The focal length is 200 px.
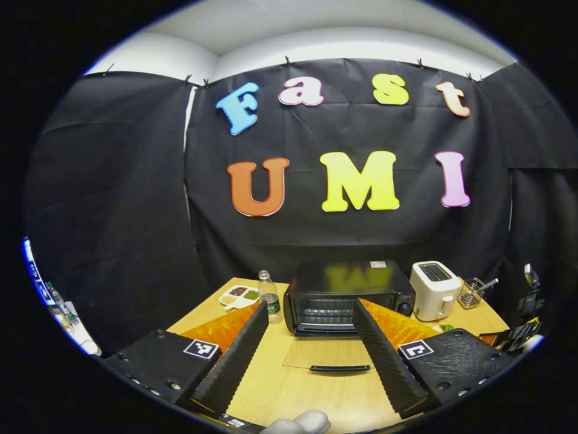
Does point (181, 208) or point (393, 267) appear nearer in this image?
point (393, 267)

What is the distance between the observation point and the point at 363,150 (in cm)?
76.0

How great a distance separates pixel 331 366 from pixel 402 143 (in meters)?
0.981

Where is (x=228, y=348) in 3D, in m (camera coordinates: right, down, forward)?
(-0.035, 0.076, 0.075)

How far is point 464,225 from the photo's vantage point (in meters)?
0.605

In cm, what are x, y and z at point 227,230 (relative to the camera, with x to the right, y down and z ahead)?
(-30.9, 7.5, 93.2)

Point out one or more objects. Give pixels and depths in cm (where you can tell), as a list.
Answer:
- snack dish (238, 295): 68.4 cm
- handle (339, 367)
- water bottle (270, 296)
- black electric oven (346, 295): 38.7 cm

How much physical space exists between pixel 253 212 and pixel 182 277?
0.558 m

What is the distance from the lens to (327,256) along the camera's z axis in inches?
32.13

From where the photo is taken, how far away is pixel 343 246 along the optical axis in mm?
790

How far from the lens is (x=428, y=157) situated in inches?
26.26

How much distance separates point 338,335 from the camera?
1.361 feet

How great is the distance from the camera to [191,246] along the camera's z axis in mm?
932

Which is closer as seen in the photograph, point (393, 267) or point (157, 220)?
point (393, 267)

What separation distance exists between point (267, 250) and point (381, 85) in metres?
1.098

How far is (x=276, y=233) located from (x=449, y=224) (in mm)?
810

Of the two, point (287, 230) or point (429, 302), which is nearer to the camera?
point (429, 302)

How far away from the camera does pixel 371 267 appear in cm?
50.9
